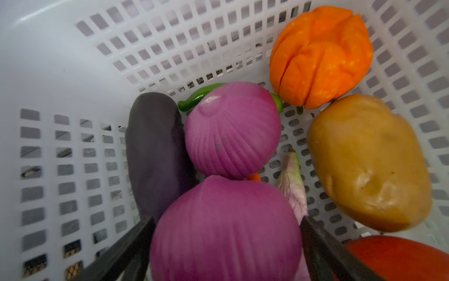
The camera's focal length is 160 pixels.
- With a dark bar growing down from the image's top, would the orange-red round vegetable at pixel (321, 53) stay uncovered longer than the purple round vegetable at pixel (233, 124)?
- no
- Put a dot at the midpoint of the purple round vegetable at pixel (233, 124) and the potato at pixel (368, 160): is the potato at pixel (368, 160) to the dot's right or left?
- right
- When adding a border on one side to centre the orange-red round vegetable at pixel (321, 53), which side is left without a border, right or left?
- left
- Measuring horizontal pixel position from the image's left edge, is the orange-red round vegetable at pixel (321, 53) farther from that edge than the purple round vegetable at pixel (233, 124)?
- yes
